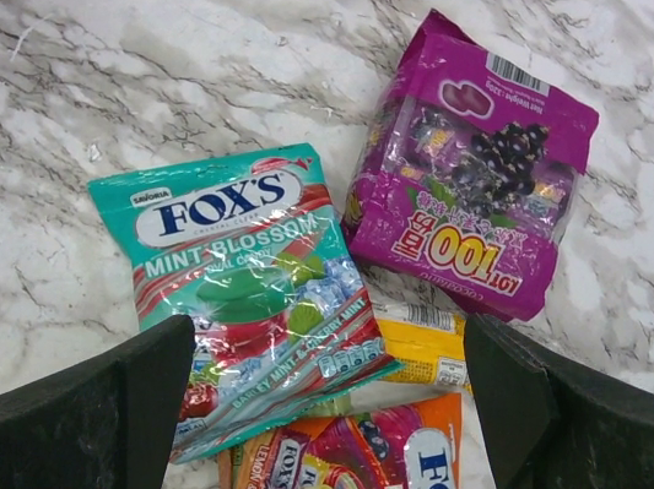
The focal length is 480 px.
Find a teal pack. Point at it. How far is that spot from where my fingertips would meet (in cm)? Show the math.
Where the fingertips would meet: pixel (328, 322), depth ~ 14.9 cm
Teal pack: pixel (232, 243), depth ~ 27.1 cm
Forward = object depth - fingertip depth = 27.1 - 14.9 = 12.2 cm
Right of the fingertips ~ -6.0 cm
Down from the fingertips ~ -2.9 cm
Distance = sqrt(forward**2 + right**2 + down**2) = sqrt(12.2**2 + (-6.0)**2 + (-2.9)**2) = 13.9 cm
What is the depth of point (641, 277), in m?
0.382
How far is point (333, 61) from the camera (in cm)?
34.0
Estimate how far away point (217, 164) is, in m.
0.295
